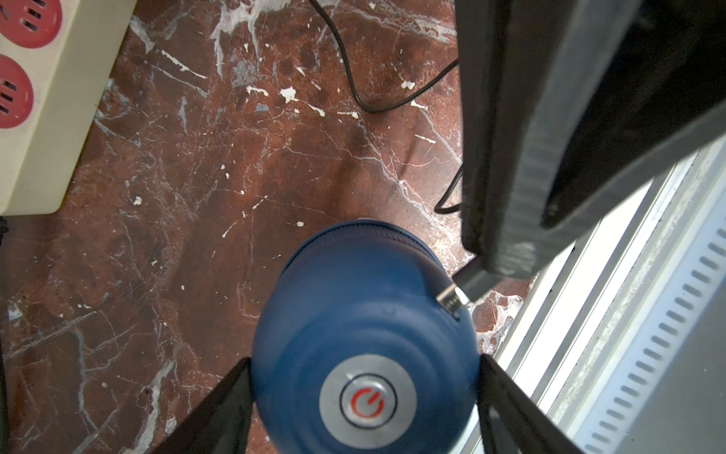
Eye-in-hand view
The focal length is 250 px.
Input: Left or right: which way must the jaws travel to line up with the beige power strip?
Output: Left
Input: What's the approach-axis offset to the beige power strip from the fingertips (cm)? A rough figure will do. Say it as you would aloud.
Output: Eleven centimetres
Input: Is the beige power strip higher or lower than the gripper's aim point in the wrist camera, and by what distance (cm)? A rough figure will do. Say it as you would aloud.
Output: Up: ten centimetres
